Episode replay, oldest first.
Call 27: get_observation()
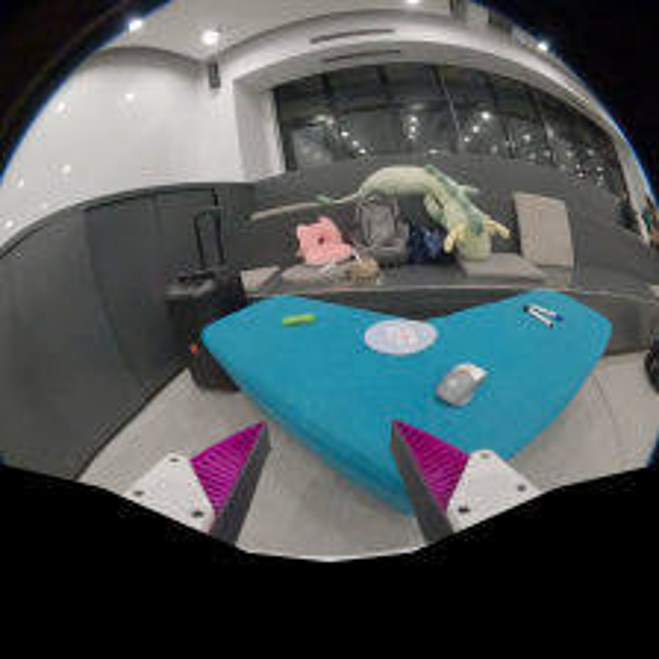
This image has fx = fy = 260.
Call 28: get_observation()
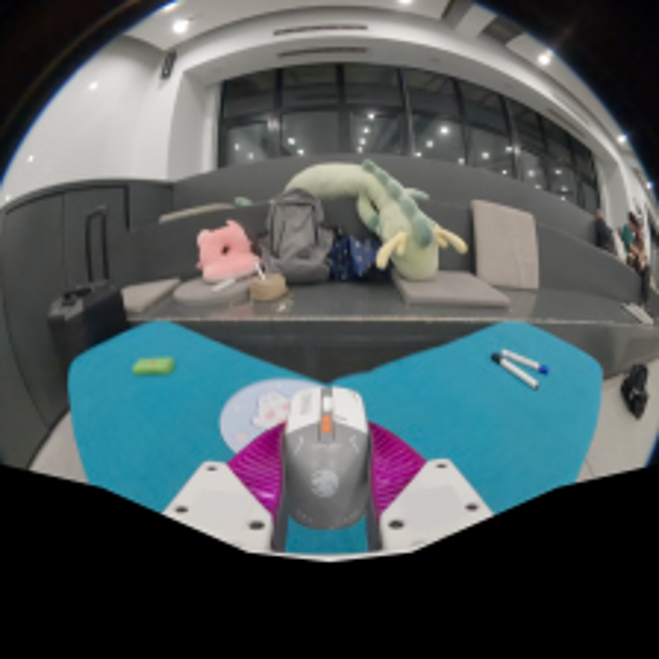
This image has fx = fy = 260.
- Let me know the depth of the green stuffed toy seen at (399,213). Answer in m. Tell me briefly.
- Estimated at 0.945 m.
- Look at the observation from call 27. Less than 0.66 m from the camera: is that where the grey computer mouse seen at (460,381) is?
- yep
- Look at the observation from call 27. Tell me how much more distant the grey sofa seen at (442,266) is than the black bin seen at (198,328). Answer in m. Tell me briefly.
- Approximately 0.261 m.
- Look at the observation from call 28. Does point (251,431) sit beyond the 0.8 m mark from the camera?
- nope
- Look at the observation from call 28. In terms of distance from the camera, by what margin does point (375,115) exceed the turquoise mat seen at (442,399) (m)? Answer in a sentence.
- The gap is 1.644 m.
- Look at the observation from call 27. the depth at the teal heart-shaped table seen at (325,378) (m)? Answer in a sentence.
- The depth is 0.570 m.
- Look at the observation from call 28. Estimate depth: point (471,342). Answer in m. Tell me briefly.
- Around 0.594 m.
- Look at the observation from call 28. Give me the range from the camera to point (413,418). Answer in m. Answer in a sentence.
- It's 0.367 m away.
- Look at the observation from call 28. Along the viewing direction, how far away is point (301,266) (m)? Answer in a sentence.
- It's 1.061 m away.
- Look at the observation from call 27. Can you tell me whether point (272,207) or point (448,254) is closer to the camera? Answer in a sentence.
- Pretty sure it's point (448,254).
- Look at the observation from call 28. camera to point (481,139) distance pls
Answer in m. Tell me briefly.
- Looks like 2.010 m.
